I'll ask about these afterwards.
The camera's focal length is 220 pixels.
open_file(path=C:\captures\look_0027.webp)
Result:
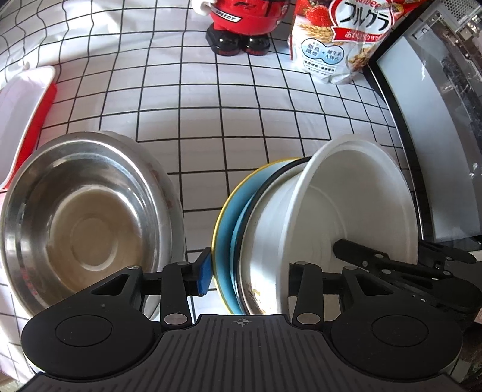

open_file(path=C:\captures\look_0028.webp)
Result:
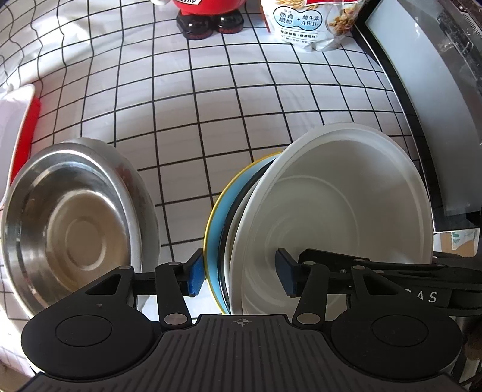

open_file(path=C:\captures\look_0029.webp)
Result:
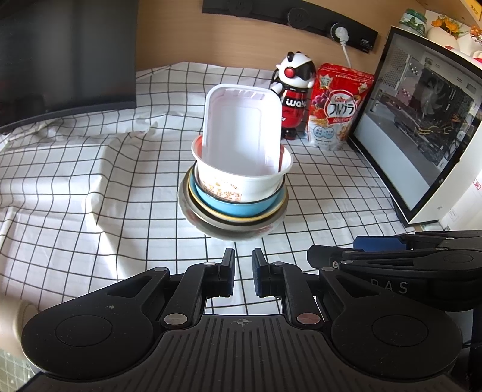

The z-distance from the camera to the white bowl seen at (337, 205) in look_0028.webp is one hundred sixty millimetres.
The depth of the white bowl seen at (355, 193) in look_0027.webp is one hundred fifty-six millimetres.
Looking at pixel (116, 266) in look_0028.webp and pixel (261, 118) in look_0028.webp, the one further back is pixel (261, 118) in look_0028.webp.
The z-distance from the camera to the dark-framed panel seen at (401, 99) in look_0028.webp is two hundred forty-two millimetres.
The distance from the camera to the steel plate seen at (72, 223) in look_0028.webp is one hundred eighty-seven millimetres.
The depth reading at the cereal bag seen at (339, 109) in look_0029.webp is five hundred forty-one millimetres.
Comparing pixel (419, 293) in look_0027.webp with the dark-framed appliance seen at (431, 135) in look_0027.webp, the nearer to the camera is pixel (419, 293) in look_0027.webp.
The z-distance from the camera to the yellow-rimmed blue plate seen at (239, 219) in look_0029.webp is three hundred fifteen millimetres.
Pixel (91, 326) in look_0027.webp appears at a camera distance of forty-eight millimetres.
